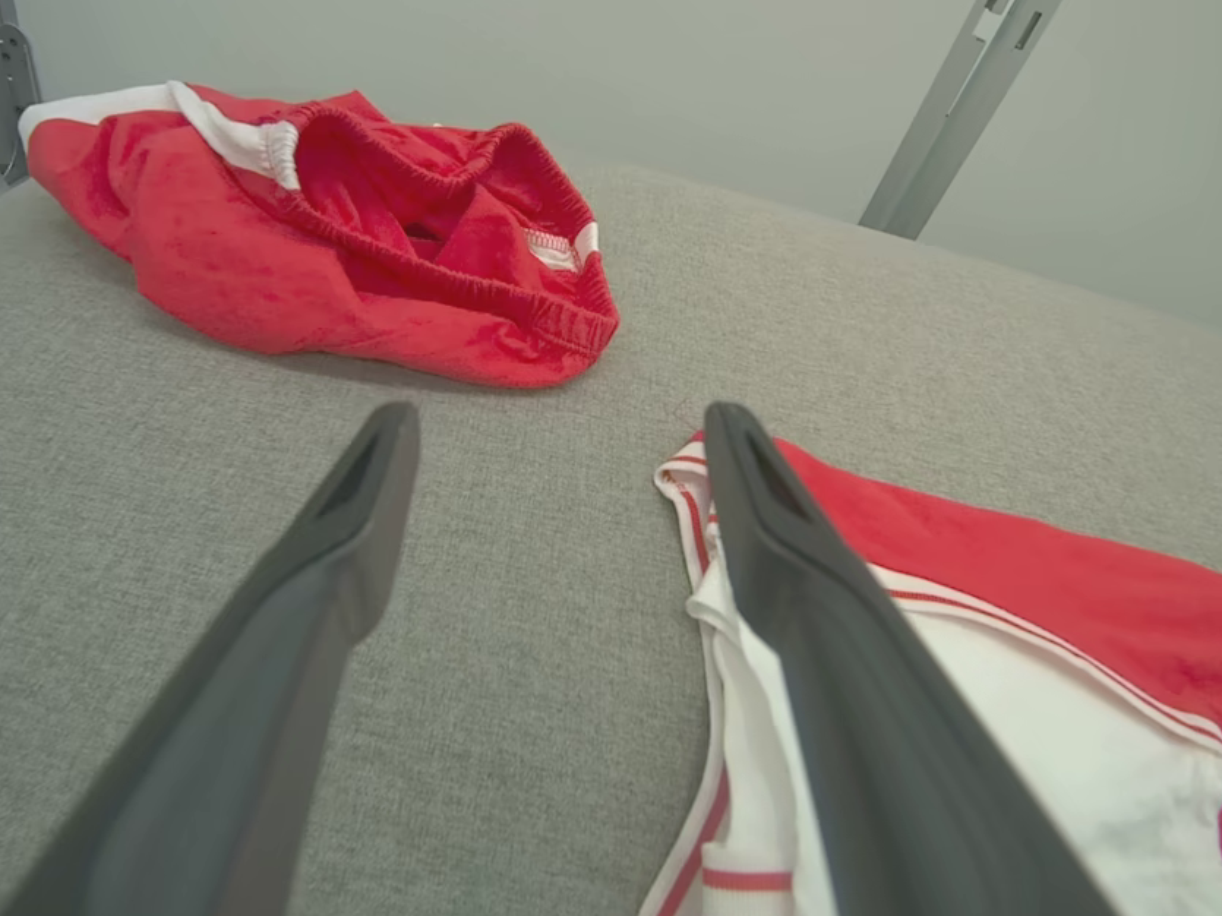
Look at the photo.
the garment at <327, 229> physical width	9.4 cm
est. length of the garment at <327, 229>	23.1 cm
